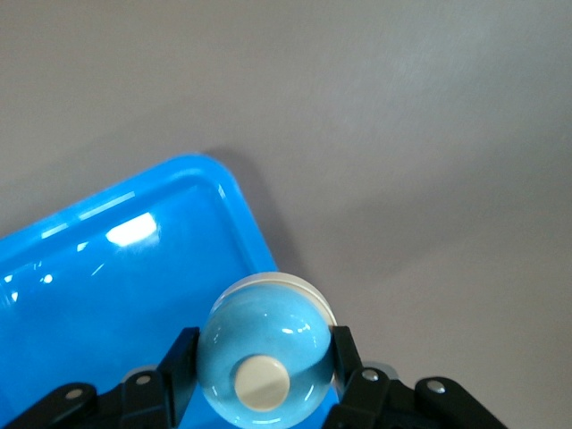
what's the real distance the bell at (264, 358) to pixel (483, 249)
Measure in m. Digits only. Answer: 0.236
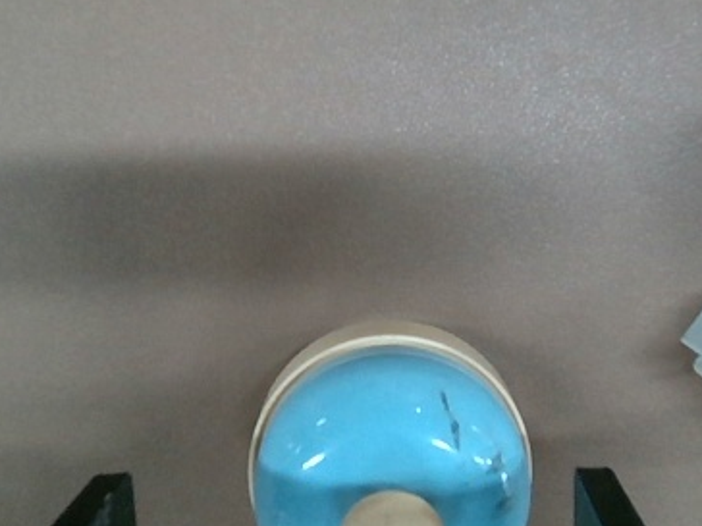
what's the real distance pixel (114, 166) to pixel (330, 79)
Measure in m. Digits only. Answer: 0.052
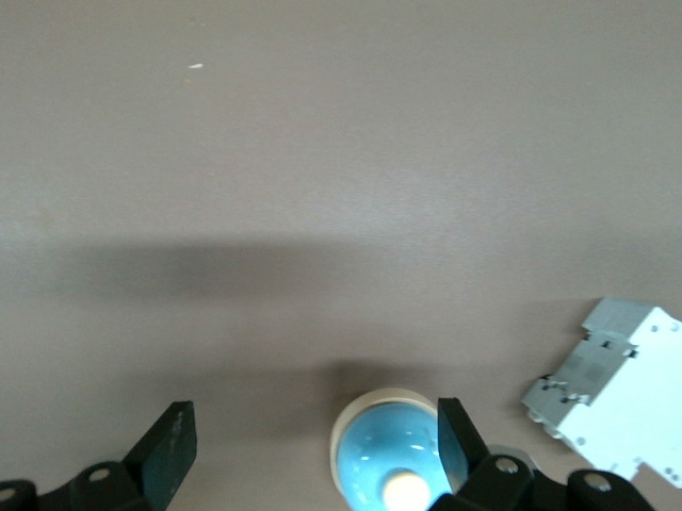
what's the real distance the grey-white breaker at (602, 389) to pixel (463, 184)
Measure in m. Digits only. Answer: 0.115
